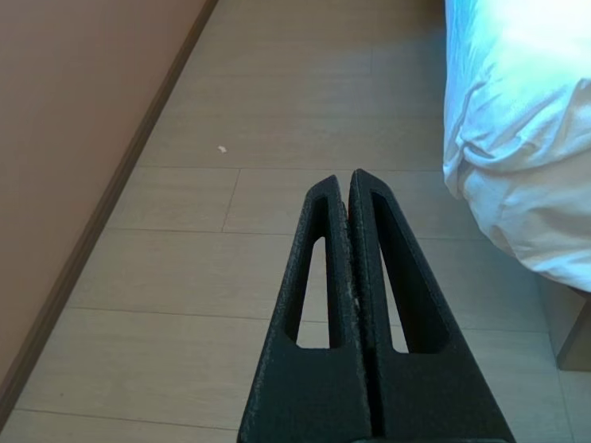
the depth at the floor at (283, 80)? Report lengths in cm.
Around 145.8 cm.
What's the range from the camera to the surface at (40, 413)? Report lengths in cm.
Its depth is about 84.4 cm.
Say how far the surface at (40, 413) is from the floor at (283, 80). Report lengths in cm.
It comes to 100.9 cm.
